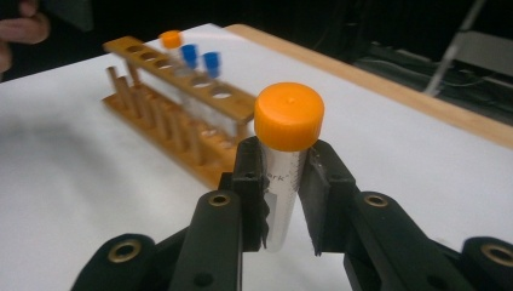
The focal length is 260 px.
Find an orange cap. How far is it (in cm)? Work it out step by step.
Position in the image: (288, 115)
Edges: (254, 117), (323, 117)
Size in pixels = 323 - 254 = 69 px
True size ~ 1.7 cm
Depth = focal length * true size / size in pixels = 260 * 1.7 / 69 = 6.4 cm
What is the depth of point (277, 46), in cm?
59.0
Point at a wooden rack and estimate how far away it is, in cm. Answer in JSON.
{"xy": [182, 91], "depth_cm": 27.3}
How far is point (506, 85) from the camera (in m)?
1.68
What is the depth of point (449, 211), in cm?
26.6
